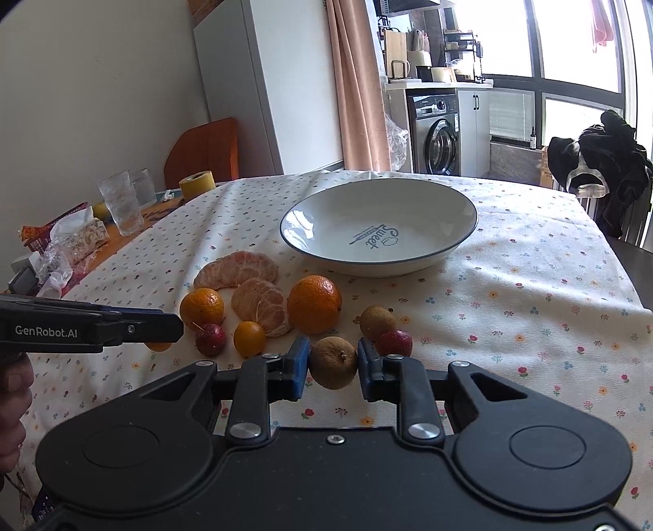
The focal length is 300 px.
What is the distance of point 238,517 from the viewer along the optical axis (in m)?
0.033

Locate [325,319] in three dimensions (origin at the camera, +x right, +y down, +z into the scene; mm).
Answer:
(-7, 36, 215)

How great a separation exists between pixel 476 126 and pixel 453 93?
0.496 metres

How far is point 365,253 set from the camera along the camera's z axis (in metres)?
0.309

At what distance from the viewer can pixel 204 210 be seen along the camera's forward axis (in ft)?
1.729

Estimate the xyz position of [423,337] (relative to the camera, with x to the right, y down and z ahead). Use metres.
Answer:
(0.064, 0.049, 0.209)

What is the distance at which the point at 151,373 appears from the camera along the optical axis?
0.207m

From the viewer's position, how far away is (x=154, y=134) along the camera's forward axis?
3.756ft

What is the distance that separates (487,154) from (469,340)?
107.87 inches

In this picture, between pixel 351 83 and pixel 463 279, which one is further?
pixel 351 83

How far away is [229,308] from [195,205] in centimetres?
36.6

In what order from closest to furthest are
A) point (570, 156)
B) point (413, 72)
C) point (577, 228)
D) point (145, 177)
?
point (577, 228) → point (145, 177) → point (570, 156) → point (413, 72)

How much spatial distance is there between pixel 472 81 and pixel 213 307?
2719 millimetres

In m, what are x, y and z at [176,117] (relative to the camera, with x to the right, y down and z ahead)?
(-0.765, -0.734, 1.190)

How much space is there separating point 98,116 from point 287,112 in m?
0.872

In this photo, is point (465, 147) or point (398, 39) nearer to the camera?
point (398, 39)

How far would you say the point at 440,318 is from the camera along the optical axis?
221mm

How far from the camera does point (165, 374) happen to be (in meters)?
0.206

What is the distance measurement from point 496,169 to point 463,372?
2935 millimetres

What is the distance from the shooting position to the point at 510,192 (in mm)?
410

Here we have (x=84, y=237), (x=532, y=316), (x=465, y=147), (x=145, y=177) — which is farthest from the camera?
(x=465, y=147)

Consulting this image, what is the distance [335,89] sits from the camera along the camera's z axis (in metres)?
1.144

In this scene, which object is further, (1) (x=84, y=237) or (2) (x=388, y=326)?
(1) (x=84, y=237)
